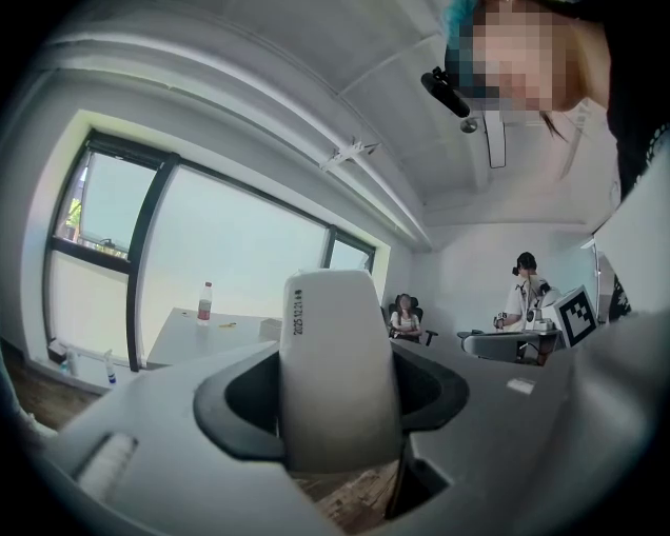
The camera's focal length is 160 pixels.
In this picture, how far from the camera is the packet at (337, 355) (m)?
That's 0.08 m.
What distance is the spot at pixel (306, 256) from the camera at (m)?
1.76 m.
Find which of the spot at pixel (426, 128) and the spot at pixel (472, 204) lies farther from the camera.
The spot at pixel (472, 204) is more distant.
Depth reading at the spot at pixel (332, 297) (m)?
Close to 0.09 m.
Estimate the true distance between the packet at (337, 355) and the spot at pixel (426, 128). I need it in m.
Roughly 2.70 m.
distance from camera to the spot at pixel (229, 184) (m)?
Maybe 1.11 m.
